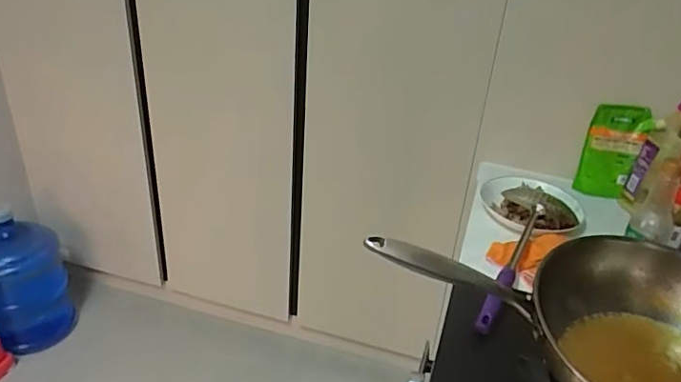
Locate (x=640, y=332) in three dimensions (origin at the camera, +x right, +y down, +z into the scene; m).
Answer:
(0.388, 0.184, 0.682)

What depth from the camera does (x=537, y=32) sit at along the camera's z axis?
0.90m

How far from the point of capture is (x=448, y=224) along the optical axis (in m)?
1.18

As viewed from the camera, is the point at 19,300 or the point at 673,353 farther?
the point at 19,300

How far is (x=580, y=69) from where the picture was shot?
1.00 meters

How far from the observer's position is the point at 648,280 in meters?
0.68

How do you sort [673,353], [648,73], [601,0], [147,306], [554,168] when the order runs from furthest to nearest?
[147,306]
[554,168]
[648,73]
[601,0]
[673,353]

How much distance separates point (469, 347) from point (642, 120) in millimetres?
617

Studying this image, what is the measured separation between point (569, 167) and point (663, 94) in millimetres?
252

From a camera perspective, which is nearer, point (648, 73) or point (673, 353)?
point (673, 353)

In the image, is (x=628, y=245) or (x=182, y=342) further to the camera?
(x=182, y=342)

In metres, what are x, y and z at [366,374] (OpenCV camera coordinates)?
(0.074, 0.510, 1.498)

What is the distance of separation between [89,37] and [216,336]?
1070mm

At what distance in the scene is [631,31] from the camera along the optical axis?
923 millimetres

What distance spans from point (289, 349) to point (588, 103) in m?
1.07

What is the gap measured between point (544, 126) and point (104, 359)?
1.41 meters

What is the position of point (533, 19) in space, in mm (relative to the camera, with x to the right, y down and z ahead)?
(319, -283, 864)

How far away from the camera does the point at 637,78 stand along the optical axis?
3.328 feet

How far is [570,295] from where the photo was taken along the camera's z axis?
693 mm

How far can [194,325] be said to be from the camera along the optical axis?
182.3cm

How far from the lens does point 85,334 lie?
1767mm

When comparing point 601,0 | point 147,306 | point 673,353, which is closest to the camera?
point 673,353

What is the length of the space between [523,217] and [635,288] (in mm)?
331
